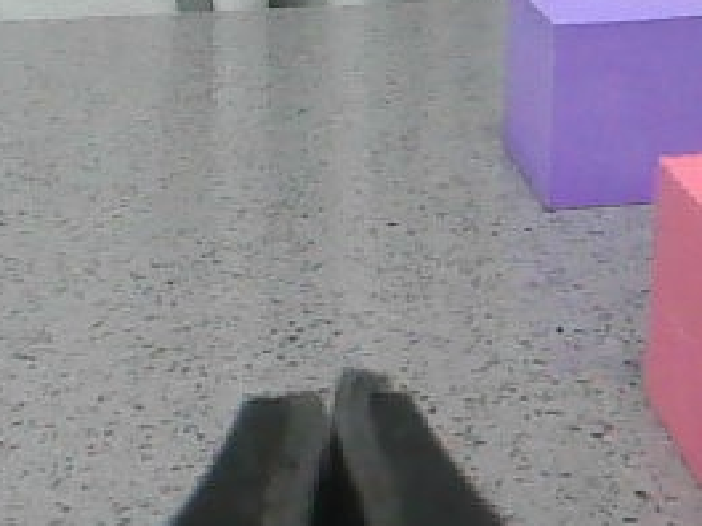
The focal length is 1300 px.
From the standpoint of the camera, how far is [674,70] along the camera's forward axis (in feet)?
1.278

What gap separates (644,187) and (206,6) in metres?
0.324

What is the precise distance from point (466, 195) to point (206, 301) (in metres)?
0.105

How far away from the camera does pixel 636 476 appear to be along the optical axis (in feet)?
0.909

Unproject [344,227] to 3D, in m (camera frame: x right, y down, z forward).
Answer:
(-0.002, -0.011, 0.398)

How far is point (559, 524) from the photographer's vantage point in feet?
0.866

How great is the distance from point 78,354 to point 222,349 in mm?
36

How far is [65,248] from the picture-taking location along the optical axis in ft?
1.276

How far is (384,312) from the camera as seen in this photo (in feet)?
1.139

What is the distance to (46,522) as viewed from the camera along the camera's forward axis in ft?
0.881

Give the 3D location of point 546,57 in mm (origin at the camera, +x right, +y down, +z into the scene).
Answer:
(59, -63, 394)

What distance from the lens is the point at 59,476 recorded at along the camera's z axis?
11.09 inches

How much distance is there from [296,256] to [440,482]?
280 mm

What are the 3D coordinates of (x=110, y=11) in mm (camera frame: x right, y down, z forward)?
(-120, -125, 642)

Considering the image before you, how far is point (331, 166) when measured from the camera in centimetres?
44.4

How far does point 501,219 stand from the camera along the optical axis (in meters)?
0.401

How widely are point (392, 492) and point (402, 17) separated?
544 mm
